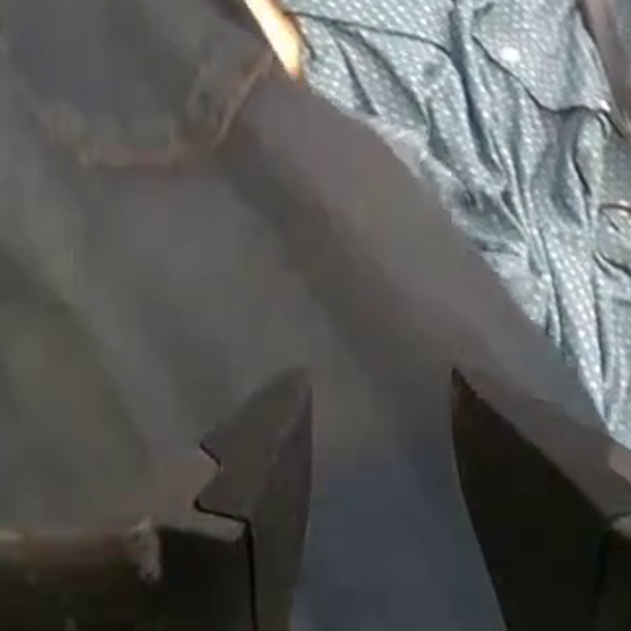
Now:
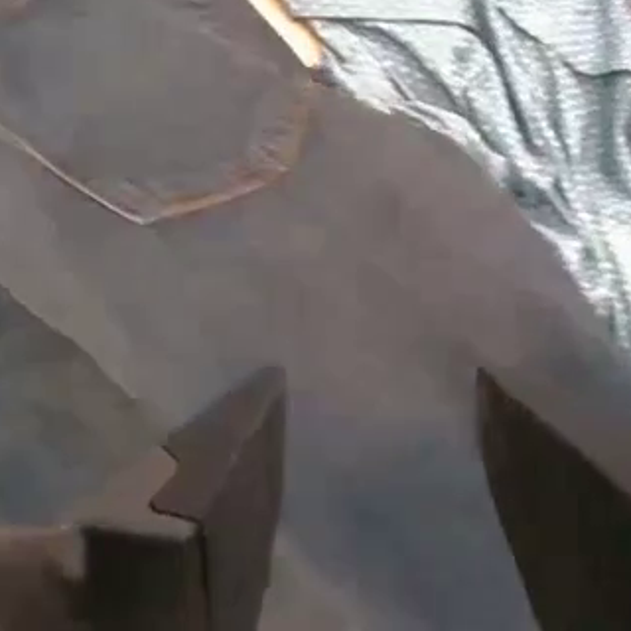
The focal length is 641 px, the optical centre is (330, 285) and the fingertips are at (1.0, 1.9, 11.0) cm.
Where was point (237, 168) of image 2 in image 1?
[179, 122]
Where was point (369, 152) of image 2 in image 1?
[316, 135]
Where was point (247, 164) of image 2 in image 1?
[188, 119]
